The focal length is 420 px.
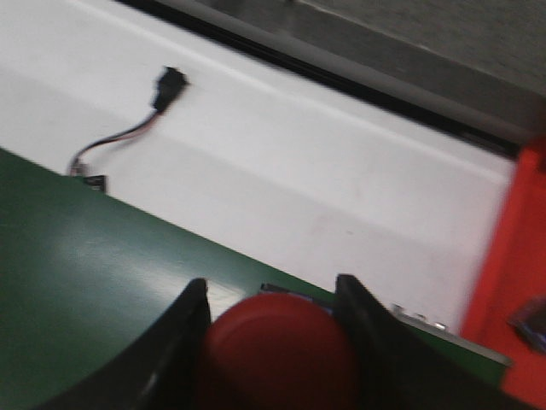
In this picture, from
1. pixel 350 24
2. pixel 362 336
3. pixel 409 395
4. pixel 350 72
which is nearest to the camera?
pixel 409 395

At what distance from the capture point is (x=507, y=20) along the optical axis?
11.29 inches

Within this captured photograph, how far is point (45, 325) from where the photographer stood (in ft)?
0.813

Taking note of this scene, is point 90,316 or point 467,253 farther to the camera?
point 467,253

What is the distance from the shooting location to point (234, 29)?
37.9cm

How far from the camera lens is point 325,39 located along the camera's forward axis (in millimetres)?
318

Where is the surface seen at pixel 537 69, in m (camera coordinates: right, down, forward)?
(0.174, -0.081, 0.275)

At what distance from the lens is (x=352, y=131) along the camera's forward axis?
364 millimetres

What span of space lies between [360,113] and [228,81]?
0.397ft

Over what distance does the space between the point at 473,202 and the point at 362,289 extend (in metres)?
0.280

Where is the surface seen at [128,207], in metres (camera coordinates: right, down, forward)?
(-0.090, 0.008, 0.268)

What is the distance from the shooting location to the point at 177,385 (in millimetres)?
77

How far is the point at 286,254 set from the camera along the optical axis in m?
0.327

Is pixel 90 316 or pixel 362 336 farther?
pixel 90 316

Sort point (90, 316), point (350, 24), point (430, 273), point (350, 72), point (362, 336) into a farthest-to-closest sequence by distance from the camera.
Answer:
point (350, 72)
point (430, 273)
point (350, 24)
point (90, 316)
point (362, 336)

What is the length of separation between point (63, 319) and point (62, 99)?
20.4 centimetres

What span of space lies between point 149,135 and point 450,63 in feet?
0.778

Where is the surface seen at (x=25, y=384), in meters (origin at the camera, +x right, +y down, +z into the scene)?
(-0.138, 0.107, 0.238)

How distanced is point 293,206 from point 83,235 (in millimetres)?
156

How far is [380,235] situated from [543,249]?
12.7 centimetres

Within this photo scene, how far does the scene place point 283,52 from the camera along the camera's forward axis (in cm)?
37.7

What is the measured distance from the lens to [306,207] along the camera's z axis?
1.118 feet

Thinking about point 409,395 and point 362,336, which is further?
point 362,336
